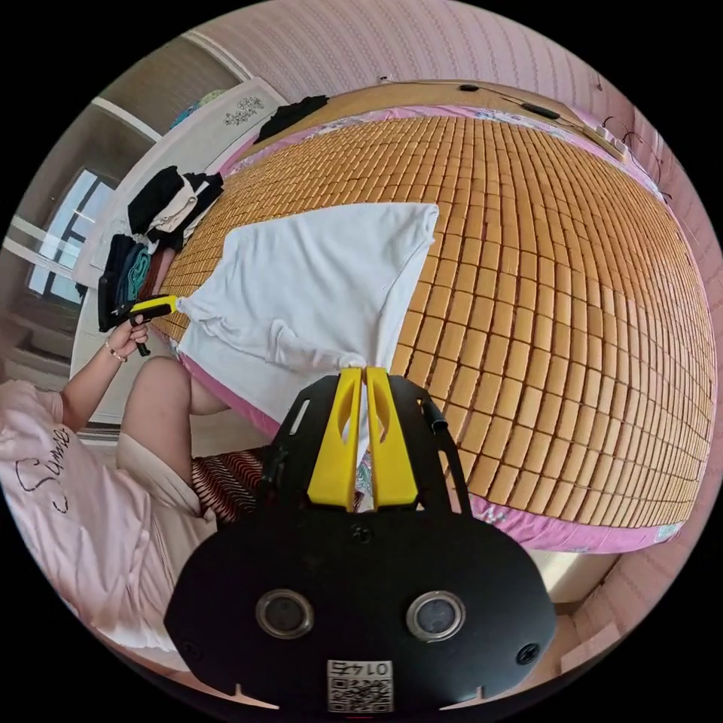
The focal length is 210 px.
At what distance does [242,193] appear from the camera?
48.7 centimetres

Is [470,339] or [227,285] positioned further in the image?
[227,285]

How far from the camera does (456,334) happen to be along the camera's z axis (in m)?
0.202

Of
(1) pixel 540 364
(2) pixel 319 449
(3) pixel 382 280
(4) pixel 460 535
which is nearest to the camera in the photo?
(4) pixel 460 535

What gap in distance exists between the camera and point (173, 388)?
0.402 meters

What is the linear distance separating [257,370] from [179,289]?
21.01 inches

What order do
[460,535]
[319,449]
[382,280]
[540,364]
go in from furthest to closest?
[382,280] > [540,364] > [319,449] > [460,535]

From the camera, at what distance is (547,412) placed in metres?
0.157

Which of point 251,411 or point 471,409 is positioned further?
point 251,411

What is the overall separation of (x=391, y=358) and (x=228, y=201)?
833 millimetres

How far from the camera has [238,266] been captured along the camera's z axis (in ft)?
1.185

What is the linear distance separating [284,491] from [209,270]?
586mm

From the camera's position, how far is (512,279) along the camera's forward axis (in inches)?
7.43

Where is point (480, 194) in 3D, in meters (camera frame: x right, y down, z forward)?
(0.174, -0.258, 0.221)

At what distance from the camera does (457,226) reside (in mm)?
222

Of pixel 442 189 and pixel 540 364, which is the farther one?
pixel 442 189

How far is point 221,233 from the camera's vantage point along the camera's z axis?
1.513ft

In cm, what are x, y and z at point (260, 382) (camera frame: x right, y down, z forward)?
(-14.5, 1.9, 27.9)

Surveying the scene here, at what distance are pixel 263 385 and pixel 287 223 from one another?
30.9 centimetres

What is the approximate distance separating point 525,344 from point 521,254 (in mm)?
114

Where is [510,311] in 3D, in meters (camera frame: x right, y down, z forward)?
(0.155, -0.060, 0.185)

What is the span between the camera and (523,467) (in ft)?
0.511

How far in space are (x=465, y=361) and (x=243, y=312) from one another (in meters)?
0.339
